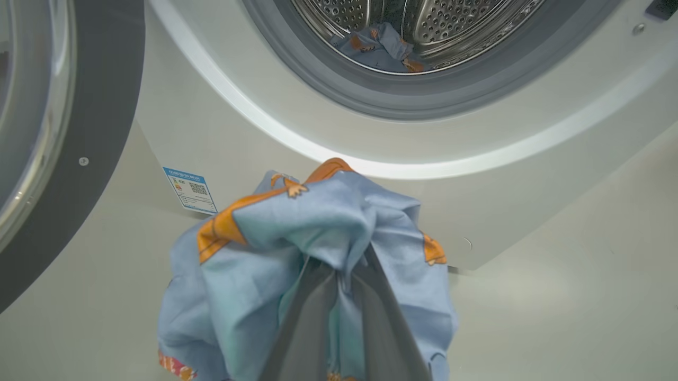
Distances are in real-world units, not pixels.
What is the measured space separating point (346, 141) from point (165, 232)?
33.4 cm

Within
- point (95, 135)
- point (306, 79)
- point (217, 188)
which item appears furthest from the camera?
point (217, 188)

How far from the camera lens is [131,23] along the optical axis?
0.634 feet

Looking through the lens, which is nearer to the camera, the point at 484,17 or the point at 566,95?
the point at 566,95

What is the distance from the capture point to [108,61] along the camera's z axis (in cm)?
18.9

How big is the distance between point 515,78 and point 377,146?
0.157m

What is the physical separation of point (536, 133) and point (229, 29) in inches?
13.52

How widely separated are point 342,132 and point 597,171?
29.9cm

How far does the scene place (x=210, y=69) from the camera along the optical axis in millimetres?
263

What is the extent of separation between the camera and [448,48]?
531 mm

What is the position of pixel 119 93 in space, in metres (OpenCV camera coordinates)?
(-0.183, -0.090, 0.208)

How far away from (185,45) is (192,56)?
1.0 centimetres

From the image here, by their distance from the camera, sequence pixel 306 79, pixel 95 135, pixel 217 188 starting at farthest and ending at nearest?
pixel 217 188
pixel 306 79
pixel 95 135

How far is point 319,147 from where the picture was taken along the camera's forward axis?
33.4 cm

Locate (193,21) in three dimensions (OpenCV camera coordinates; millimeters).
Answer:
(-138, -171, 238)

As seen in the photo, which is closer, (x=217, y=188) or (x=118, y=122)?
(x=118, y=122)

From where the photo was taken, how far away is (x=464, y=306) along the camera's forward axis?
21.31 inches

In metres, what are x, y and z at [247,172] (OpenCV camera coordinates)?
(-0.130, -0.041, 0.364)

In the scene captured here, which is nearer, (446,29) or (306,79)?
(306,79)

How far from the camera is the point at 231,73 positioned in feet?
0.896

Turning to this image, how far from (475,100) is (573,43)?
91mm

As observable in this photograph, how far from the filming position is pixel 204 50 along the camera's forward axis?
0.838ft

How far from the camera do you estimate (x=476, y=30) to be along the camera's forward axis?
1.644 ft
